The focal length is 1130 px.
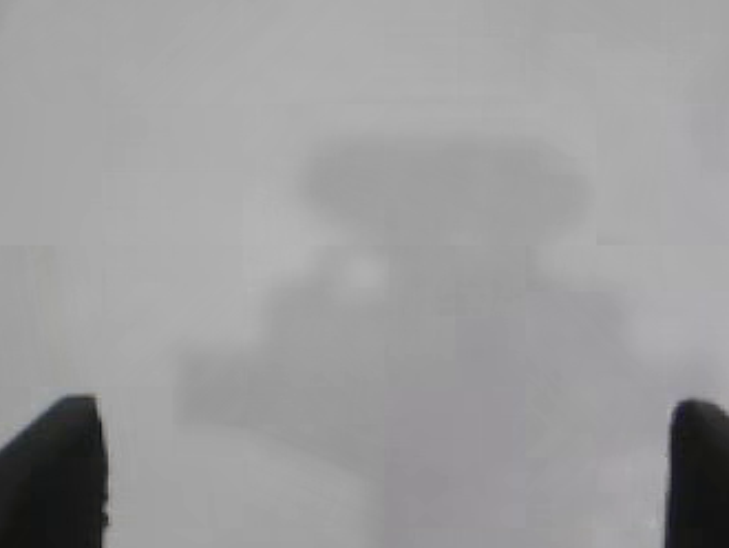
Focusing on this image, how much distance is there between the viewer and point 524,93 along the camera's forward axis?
0.36m

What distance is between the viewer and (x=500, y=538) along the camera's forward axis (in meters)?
0.36

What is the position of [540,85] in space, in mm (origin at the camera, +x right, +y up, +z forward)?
(56, 60, 357)

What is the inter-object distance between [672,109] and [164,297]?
0.568ft

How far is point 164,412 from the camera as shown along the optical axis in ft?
1.21

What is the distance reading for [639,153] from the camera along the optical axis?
14.02 inches

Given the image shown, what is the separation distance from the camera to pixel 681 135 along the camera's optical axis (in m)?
0.35

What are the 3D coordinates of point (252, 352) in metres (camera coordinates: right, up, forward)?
(-0.036, -0.025, 0.367)

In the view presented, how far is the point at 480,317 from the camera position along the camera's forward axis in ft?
1.19

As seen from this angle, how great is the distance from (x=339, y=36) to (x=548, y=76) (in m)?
0.07

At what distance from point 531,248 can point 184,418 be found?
0.12 meters

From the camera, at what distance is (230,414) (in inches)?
14.49

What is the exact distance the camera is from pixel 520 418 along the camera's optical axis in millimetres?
362

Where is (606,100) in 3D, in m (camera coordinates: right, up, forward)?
(0.077, 0.055, 0.356)

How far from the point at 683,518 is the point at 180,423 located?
0.27 meters

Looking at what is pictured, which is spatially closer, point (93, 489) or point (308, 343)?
point (93, 489)

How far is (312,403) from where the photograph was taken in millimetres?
366

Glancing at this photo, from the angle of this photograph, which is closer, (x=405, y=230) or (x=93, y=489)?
(x=93, y=489)

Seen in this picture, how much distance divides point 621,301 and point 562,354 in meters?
0.03

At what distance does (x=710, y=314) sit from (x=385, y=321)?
10.2 cm

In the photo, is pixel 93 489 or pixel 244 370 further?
pixel 244 370
